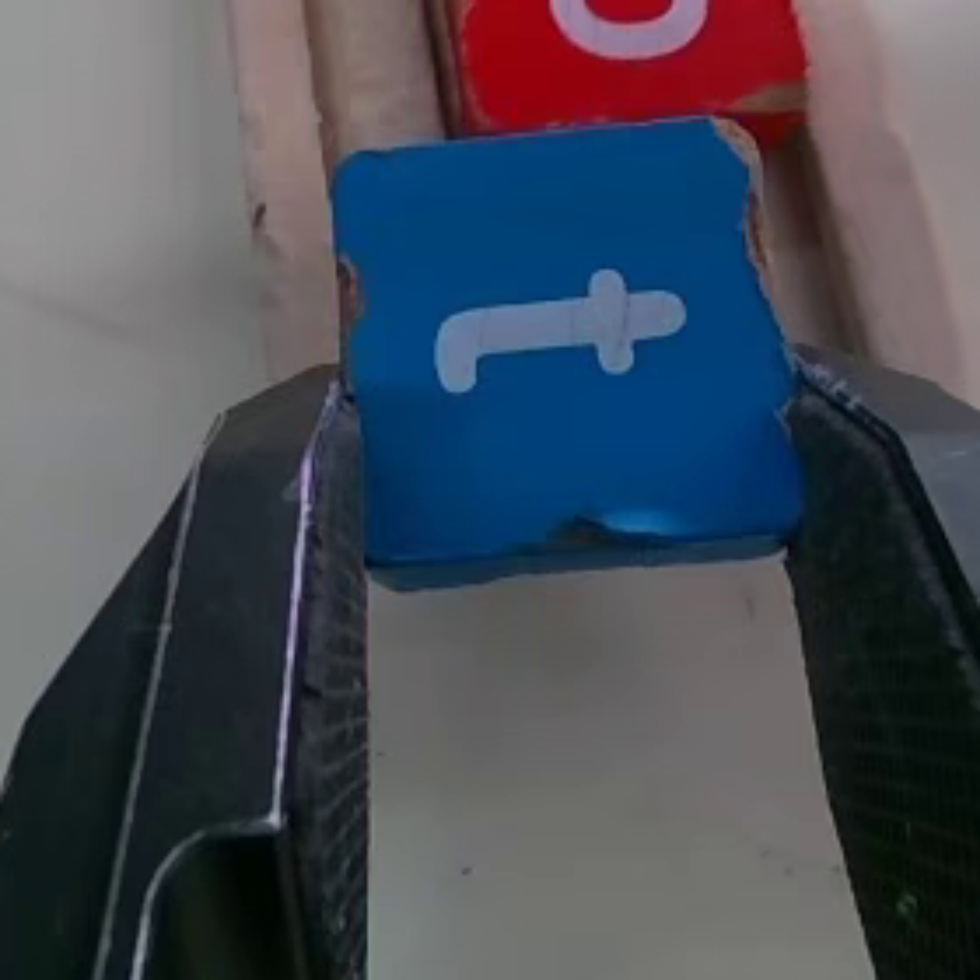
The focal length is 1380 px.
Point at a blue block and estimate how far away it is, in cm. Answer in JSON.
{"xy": [568, 355], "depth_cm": 9.7}
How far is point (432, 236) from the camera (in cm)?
10.3
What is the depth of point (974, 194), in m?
0.131
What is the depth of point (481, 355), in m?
0.098
